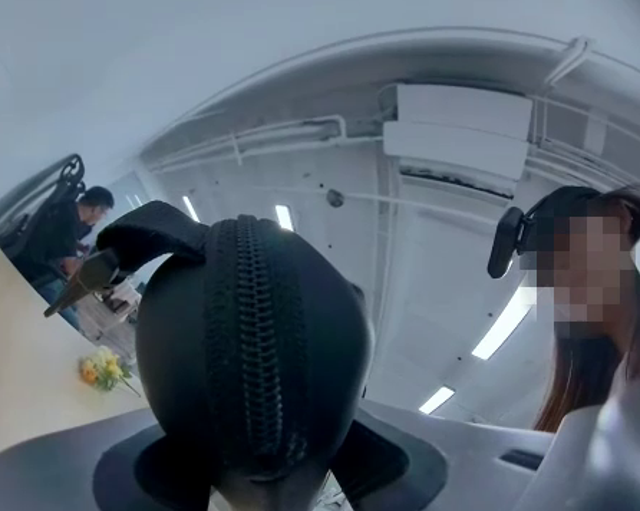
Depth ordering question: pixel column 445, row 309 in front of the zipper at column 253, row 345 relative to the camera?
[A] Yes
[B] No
B

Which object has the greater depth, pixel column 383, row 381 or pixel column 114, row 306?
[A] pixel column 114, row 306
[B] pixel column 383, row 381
B

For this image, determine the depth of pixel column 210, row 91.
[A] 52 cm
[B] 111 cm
B

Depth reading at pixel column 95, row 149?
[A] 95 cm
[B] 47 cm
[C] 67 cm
A

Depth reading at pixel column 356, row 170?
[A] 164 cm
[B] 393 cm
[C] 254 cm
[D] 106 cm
C

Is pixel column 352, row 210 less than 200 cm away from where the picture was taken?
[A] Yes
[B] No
B

